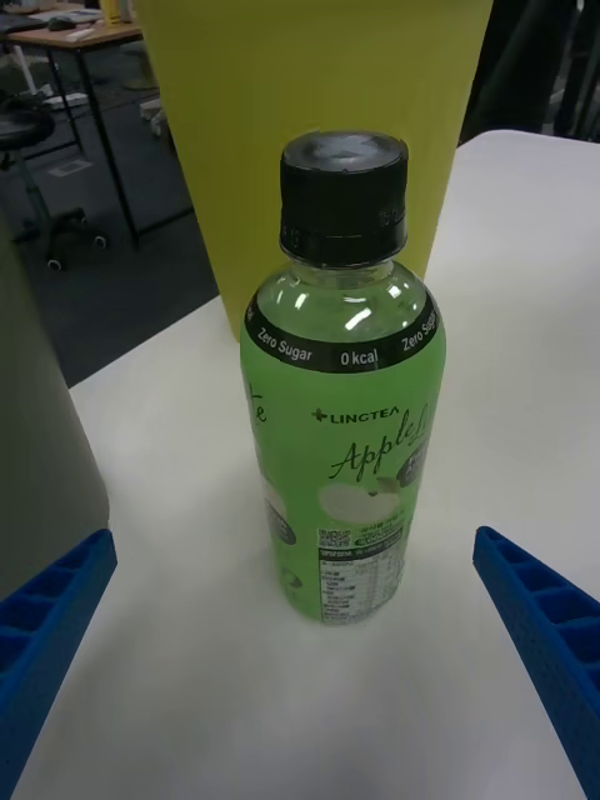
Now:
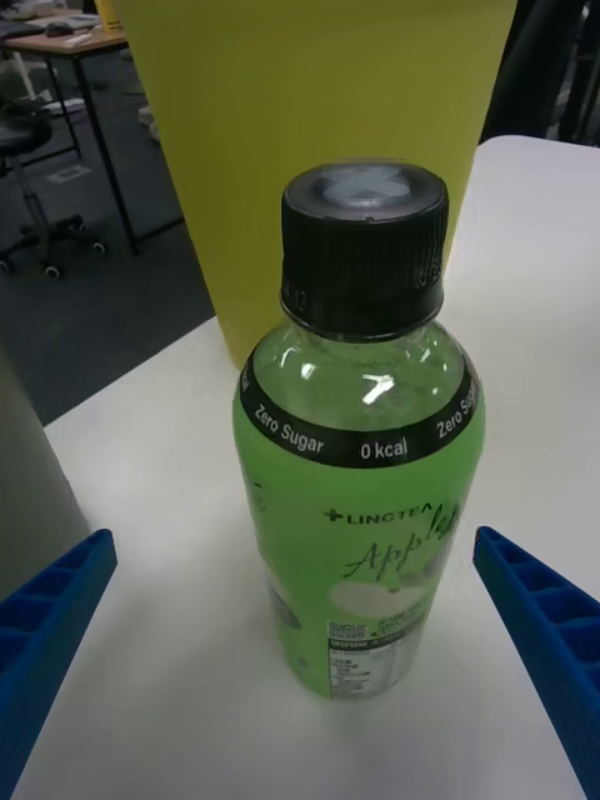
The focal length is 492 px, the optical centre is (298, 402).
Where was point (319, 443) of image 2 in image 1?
[308, 353]
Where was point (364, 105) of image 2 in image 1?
[354, 94]
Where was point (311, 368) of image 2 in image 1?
[303, 299]
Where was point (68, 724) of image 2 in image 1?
[88, 643]
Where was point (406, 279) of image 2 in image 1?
[374, 218]
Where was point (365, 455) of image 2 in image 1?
[344, 362]
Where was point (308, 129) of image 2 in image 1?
[304, 115]
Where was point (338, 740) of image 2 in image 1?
[328, 656]
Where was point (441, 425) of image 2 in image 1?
[406, 340]
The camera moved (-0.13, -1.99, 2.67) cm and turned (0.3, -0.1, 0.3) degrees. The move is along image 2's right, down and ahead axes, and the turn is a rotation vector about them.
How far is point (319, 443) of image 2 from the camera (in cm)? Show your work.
Match in image 1: (308, 353)
Lens distortion: small
With the camera's turn undone = (308, 353) rotated by (-0.3, 0.1, -0.3) degrees = (309, 356)
Parallax in y = 356 - 443 = -87 px
Pixels from centre = 356 - 402 = -46 px
Depth = (focal length * move down - pixels from centre * move ahead) / parallax = (492 * (-1.99) - (-46) * 2.67) / (-87) = (-979.08 - (-122.82)) / (-87) = -856.26 / (-87) = 9.8 cm
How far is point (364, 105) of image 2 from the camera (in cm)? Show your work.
Match in image 1: (354, 94)
Lens distortion: small
With the camera's turn undone = (354, 94) rotated by (-0.3, 0.1, -0.3) degrees = (353, 97)
Parallax in x = 353 - 364 = -11 px
Pixels from centre = 353 - 298 = 55 px
Depth = (focal length * move right - pixels from centre * move ahead) / parallax = (492 * (-0.13) - 55 * 2.67) / (-11) = (-63.96 - 146.85) / (-11) = -210.81 / (-11) = 19.2 cm
